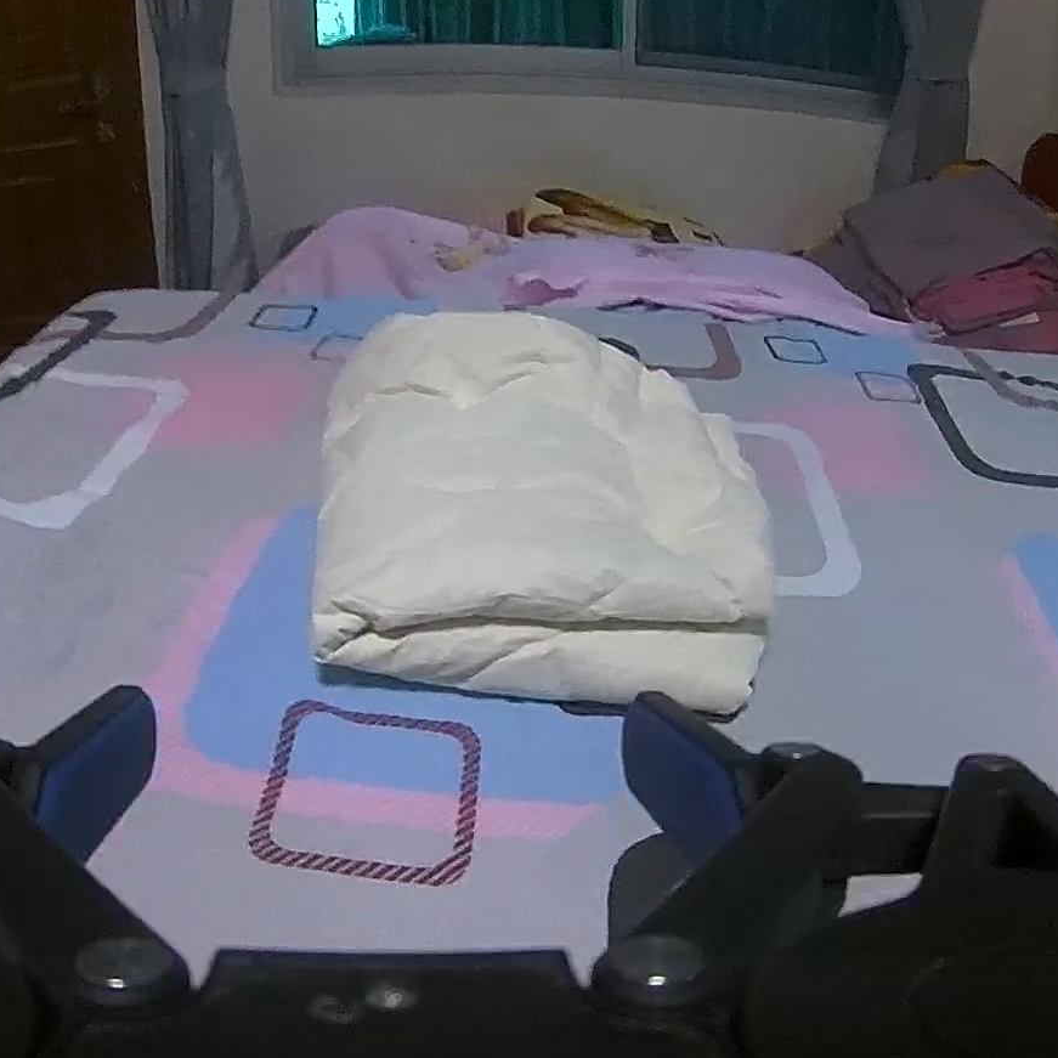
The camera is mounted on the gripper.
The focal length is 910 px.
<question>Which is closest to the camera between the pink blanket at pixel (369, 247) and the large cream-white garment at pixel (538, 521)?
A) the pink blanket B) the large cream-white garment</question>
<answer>B</answer>
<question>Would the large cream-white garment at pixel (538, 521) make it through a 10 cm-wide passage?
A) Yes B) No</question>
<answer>B</answer>
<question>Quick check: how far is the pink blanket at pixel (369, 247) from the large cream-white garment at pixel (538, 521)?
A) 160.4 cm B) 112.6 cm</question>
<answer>B</answer>
